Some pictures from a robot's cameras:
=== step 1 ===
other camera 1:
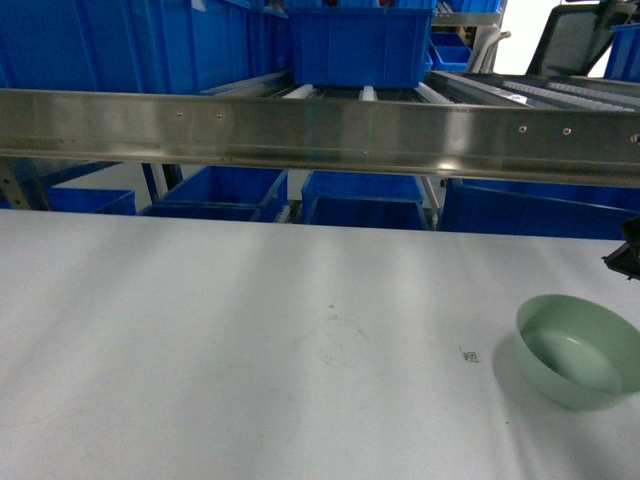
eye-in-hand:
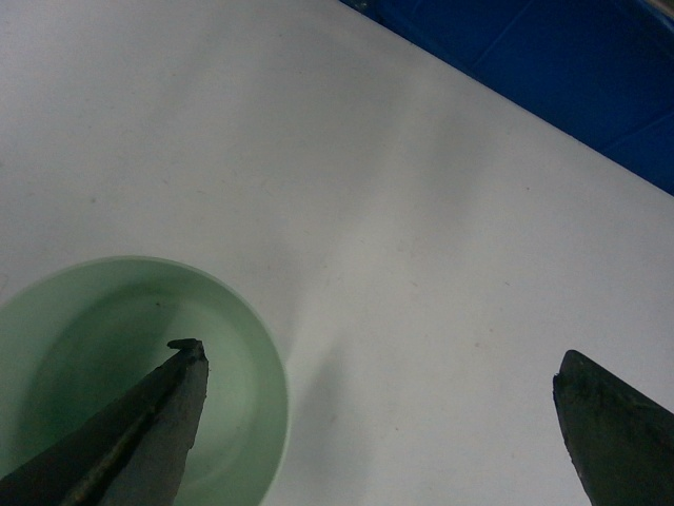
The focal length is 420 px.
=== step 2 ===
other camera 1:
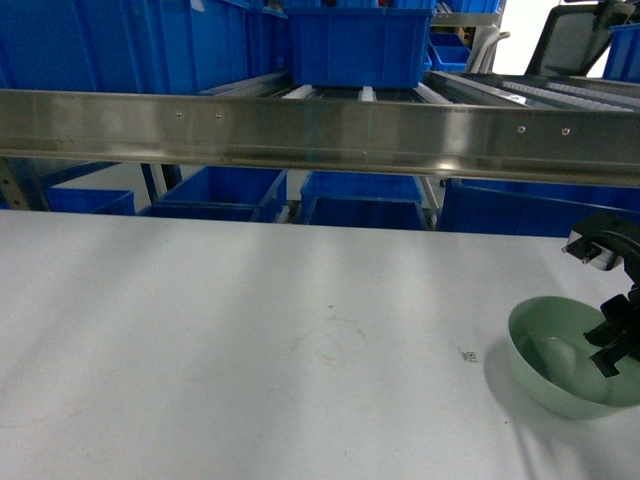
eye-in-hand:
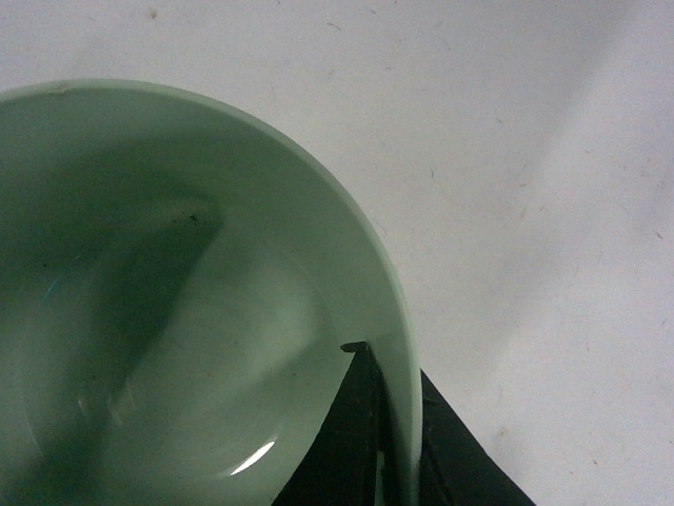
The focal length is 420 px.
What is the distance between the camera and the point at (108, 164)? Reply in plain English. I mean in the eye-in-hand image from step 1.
The estimated depth of the point at (108, 164) from the camera is 8in.
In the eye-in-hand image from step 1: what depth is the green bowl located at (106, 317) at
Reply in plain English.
Measured from the camera, the green bowl located at (106, 317) is 7in away.
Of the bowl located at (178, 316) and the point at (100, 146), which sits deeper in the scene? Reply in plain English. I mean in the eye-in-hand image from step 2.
Of the bowl located at (178, 316) and the point at (100, 146), the camera is farther from the bowl located at (178, 316).
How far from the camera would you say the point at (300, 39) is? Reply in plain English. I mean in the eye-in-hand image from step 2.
The point at (300, 39) sits 5in from the camera.
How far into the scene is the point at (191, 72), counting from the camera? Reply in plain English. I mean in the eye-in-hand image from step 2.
The picture puts the point at (191, 72) at a depth of 5in.
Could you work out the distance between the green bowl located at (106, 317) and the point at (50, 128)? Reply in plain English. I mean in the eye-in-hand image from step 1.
Between the green bowl located at (106, 317) and the point at (50, 128), the distance is 4in.
